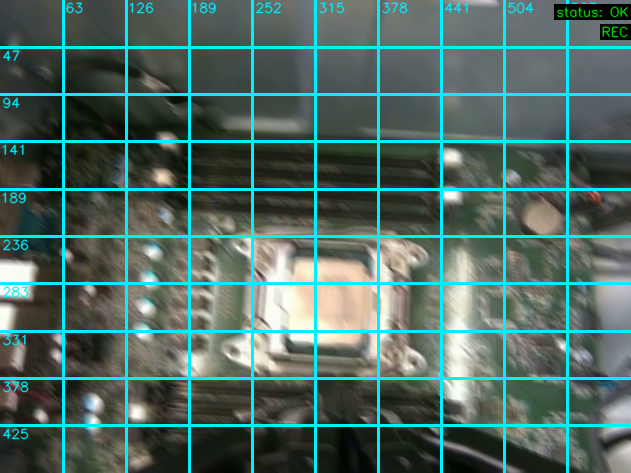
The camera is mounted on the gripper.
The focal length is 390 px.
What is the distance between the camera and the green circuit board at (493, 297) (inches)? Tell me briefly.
That's 8.2 in.
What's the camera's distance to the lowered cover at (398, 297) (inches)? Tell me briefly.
Approximately 7.9 in.
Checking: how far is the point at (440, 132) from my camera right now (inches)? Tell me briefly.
Roughly 8.3 in.
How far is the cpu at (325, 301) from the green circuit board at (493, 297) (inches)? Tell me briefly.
roughly 3.6 in
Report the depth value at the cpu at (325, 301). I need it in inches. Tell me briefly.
The depth is 7.8 in.
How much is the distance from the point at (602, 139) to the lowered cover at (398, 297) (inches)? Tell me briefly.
Looks like 5.4 in.
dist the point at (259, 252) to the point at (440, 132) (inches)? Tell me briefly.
Best guess: 4.6 in.
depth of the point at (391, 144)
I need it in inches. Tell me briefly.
Depth: 8.7 in.
